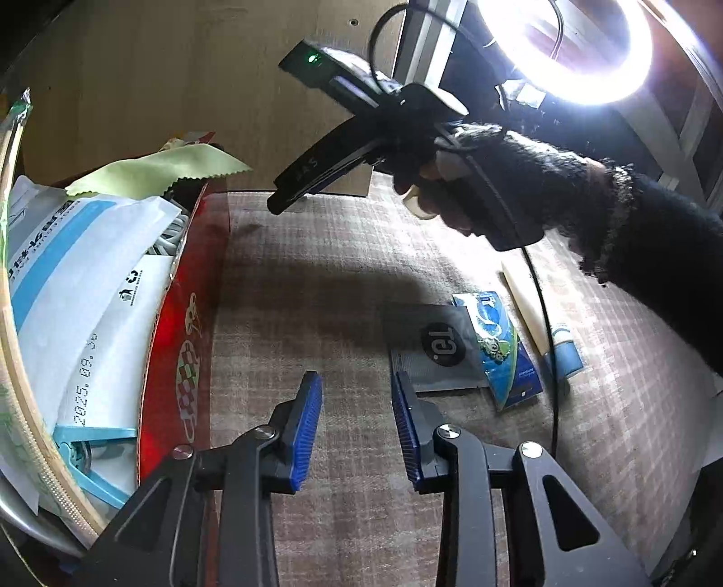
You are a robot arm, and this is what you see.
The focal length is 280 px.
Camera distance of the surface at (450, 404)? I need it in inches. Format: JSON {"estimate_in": 7.0}
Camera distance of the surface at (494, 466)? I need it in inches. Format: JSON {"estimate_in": 2.4}
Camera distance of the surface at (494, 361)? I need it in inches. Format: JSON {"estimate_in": 7.8}
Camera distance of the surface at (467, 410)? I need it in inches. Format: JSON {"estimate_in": 7.0}
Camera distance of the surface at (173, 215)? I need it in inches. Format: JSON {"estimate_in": 3.3}
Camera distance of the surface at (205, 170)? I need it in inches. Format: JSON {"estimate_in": 5.1}
